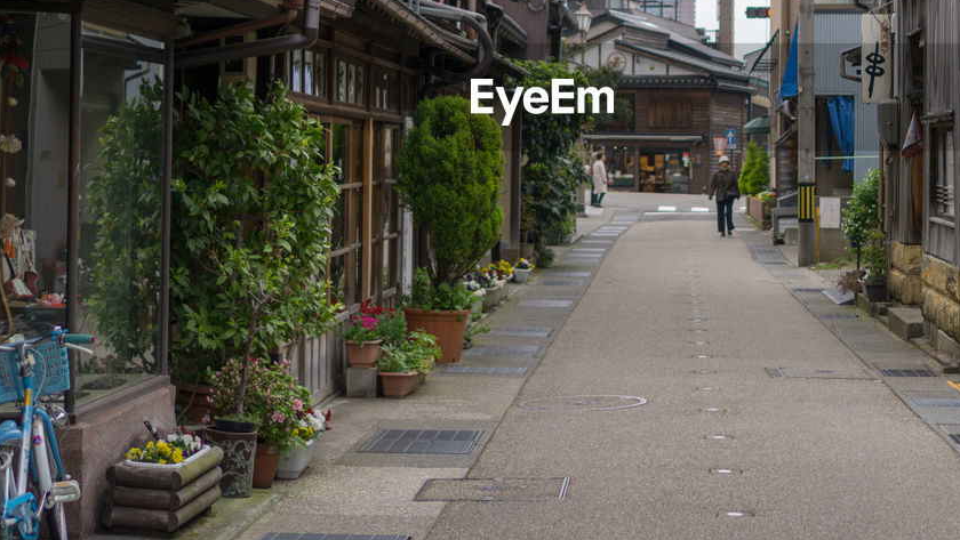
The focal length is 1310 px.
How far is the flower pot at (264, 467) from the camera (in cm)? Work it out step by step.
Opposite edges: (269, 443), (263, 488)
True size ≈ 28.9 cm
Apparent size = √((269 − 263)² + (488 − 443)²) = 45 px
Distance from the camera = focal length × true size / apparent size = 1310 × 28.9 / 45 = 841.3 cm
